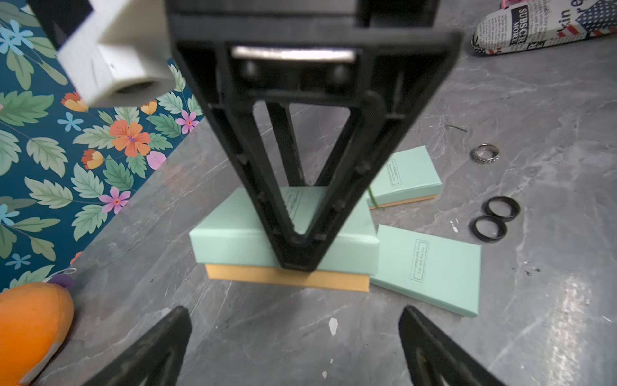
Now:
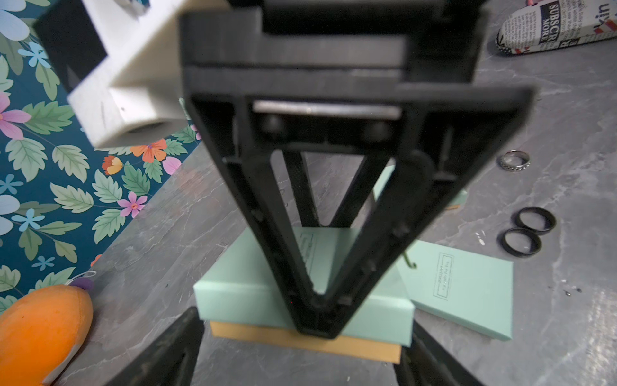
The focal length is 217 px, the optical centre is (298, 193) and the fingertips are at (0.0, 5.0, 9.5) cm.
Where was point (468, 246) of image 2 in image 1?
[443, 234]
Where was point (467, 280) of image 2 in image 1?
[441, 263]
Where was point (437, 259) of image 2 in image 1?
[414, 245]
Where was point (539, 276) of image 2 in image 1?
[504, 258]
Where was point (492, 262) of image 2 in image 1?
[462, 246]
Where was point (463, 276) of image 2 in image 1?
[437, 260]
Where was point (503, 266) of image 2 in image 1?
[473, 249]
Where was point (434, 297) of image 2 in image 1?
[410, 280]
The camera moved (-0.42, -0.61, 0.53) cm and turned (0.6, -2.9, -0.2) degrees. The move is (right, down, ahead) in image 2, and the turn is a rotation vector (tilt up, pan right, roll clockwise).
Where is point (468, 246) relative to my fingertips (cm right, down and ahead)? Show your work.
Match in image 1: (443, 234)
Lens distortion: small
Without the rotation = (443, 234) rotated by (-0.6, 2.9, 0.2) degrees = (460, 238)
Shift in x = 460 - 468 = -8 px, too small to triangulate
Depth ≈ 20.2 cm
Right of the camera ≈ 15.9 cm
Down from the camera ≈ 4.6 cm
Offset = (right, down, depth) - fingertips = (15.9, 4.6, 20.2) - (0.0, 5.0, 9.5) = (15.9, -0.4, 10.7) cm
Between the fingers? no
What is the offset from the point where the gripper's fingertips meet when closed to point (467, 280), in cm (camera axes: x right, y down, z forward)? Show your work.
Match in image 1: (441, 263)
Lens distortion: small, but non-square pixels can throw off triangulation
Depth ≈ 17.5 cm
Right of the camera ≈ 13.7 cm
Down from the camera ≈ 6.5 cm
Offset = (right, down, depth) - fingertips = (13.7, 6.5, 17.5) - (0.0, 5.0, 9.5) = (13.7, 1.5, 8.0) cm
Between the fingers? no
